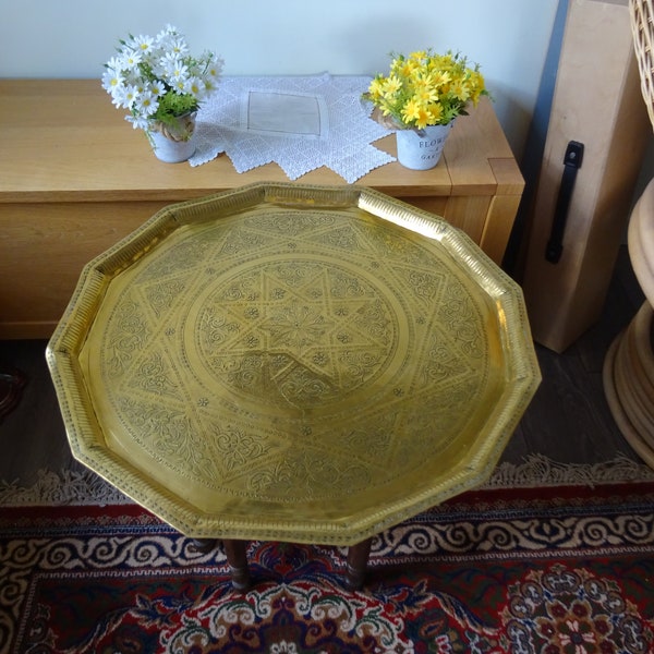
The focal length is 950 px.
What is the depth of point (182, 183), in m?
1.386
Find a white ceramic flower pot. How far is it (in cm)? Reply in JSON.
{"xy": [422, 146], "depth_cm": 137.8}
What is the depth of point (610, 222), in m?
1.517
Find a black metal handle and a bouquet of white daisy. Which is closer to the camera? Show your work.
Black metal handle: at (564, 201), depth ≈ 149.7 cm
Bouquet of white daisy: at (160, 82), depth ≈ 133.5 cm
Depths: 133.5 < 149.7
Closer to the camera: bouquet of white daisy
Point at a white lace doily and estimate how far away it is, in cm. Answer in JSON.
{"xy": [292, 125], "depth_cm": 149.4}
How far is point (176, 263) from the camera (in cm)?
127.0
